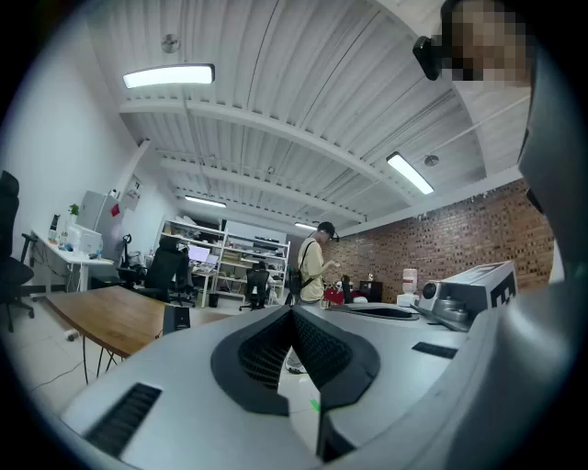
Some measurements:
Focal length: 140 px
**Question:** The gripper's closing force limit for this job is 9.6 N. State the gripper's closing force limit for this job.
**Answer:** 9.6 N

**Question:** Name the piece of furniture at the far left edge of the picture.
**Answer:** A black office chair

**Question:** Please report the distance between the lens and the point at pixel (175, 318). No need to be exact.
**Answer:** approx. 0.4 m

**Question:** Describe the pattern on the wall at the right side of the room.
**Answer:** It has a brick pattern in mixed brown and tan tones.

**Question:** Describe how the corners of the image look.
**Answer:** The corners are black, with the scene showing inside a rounded fisheye view.

